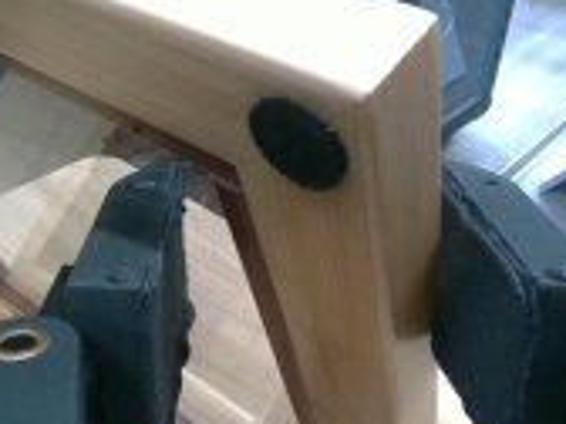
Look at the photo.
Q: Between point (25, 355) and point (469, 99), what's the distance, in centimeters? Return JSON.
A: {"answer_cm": 201.3}
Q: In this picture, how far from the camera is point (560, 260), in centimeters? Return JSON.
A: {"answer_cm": 7.5}
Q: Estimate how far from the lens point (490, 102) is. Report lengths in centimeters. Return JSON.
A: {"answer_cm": 202.7}
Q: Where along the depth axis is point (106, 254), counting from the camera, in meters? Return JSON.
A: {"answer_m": 0.078}
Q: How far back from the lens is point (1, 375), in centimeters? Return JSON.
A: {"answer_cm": 6.3}
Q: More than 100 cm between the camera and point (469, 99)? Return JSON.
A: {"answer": true}
